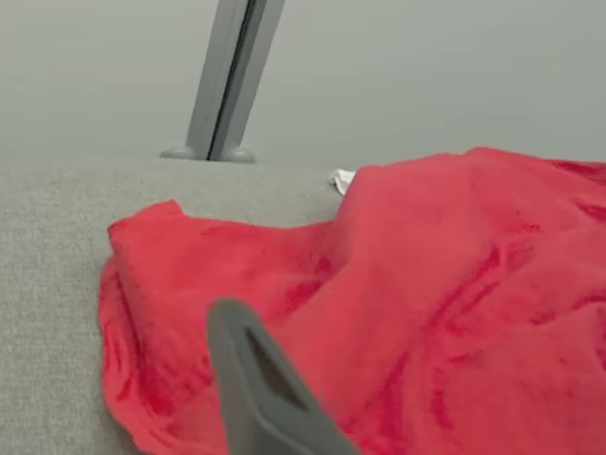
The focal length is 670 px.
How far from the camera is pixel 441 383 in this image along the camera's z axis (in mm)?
239

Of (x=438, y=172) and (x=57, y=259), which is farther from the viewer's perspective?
(x=438, y=172)

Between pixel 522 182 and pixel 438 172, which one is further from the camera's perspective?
pixel 522 182

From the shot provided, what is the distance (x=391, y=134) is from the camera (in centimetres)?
82.3

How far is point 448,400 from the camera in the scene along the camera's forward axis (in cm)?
23.2

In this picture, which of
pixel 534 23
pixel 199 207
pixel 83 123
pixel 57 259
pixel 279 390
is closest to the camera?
pixel 279 390

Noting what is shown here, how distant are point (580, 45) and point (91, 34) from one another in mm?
534

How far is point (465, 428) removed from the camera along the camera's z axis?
0.741 ft

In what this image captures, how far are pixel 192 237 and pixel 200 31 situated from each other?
0.44 m

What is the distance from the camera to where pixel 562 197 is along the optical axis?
429 mm

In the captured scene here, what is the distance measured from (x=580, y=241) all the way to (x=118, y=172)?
23.8 cm

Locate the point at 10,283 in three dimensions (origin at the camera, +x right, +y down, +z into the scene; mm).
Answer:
(-117, 22, 253)

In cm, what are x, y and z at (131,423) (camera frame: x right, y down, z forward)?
(-5.2, 6.1, 20.0)

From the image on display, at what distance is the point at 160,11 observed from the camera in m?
0.64

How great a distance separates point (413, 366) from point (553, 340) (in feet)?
0.17

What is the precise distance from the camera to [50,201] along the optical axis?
32.6 cm

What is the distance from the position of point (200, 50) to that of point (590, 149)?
1.681 feet

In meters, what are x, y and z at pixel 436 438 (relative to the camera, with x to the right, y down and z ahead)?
(0.040, 0.066, 0.223)

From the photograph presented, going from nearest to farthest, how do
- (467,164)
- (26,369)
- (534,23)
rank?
(26,369) → (467,164) → (534,23)

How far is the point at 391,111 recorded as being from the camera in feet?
2.64

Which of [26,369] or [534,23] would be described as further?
[534,23]

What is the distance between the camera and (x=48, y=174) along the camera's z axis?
358 millimetres

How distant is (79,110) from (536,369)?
53.9 cm
